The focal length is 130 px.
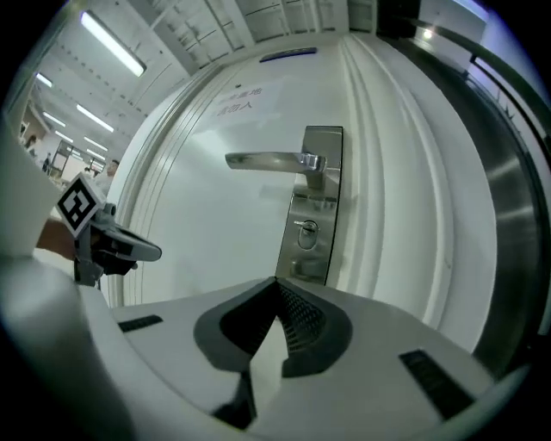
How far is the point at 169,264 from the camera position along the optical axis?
25.8 cm

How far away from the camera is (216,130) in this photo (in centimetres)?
32.4

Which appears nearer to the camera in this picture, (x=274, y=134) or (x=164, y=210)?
(x=274, y=134)

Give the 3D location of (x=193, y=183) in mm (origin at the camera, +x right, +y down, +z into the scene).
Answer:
(-213, -86, 292)

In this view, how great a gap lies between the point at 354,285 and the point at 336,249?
0.05m

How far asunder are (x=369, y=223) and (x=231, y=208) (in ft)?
0.73

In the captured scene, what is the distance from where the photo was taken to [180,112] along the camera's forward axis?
1.702 ft

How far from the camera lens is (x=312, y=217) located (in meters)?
0.18

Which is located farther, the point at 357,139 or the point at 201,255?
the point at 201,255

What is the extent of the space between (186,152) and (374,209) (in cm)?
50.6

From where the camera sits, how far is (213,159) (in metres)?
0.29

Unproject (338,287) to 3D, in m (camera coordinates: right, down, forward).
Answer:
(0.080, 0.091, 0.150)

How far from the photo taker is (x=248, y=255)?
20.4 cm

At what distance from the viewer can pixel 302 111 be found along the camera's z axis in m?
0.25

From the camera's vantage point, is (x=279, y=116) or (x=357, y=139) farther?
(x=279, y=116)

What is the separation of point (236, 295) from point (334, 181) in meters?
0.19

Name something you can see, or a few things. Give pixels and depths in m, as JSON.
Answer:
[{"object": "small silvery key", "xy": [298, 225], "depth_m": 0.183}]

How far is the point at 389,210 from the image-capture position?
0.415ft
